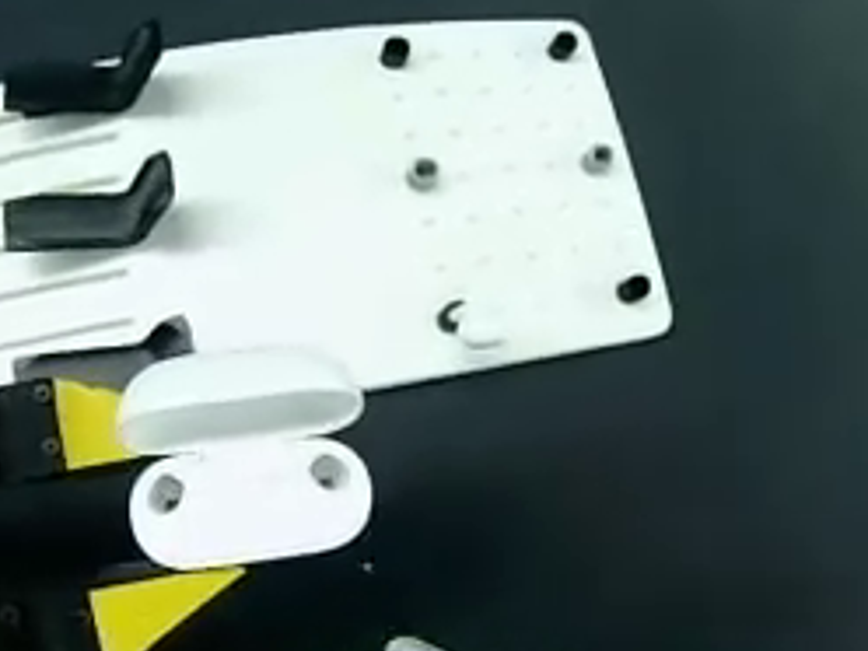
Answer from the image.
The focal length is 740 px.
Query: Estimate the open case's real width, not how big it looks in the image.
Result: around 1.5 inches
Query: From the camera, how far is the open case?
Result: around 5.6 inches
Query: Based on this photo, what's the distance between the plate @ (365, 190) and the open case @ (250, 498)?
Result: around 7.0 inches
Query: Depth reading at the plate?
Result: around 11.4 inches
